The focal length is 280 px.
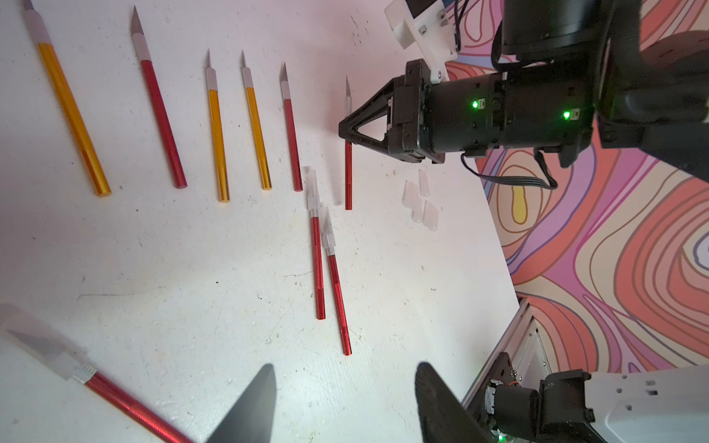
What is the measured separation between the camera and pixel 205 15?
0.829 ft

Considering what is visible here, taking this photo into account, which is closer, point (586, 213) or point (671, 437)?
point (671, 437)

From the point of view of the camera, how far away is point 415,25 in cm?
24.9

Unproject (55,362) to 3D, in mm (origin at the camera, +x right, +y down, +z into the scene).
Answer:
(-163, 72, 145)

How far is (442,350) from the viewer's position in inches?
15.41

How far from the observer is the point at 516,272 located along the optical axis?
2.198 ft

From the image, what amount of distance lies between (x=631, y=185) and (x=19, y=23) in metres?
0.787

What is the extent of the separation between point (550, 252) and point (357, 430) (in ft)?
1.839

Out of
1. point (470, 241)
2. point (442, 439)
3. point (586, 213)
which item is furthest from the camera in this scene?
point (586, 213)

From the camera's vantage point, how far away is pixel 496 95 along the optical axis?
0.712 ft

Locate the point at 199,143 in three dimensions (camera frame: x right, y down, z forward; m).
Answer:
(-0.127, -0.060, 0.224)

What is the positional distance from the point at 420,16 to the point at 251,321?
0.283 metres

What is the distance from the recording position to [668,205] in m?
0.491

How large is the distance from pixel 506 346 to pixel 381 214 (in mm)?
373

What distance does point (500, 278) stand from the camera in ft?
1.913

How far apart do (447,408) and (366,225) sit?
10.69 inches

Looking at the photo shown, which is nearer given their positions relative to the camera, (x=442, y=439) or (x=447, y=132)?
(x=442, y=439)

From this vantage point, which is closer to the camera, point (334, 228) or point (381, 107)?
point (381, 107)

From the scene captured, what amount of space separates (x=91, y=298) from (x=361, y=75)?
380 millimetres

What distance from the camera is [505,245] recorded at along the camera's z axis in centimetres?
67.7

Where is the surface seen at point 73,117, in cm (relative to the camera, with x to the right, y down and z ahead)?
(-17.7, -6.1, 16.9)

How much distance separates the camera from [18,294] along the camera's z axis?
142 mm

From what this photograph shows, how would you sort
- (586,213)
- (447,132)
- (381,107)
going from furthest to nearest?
1. (586,213)
2. (381,107)
3. (447,132)
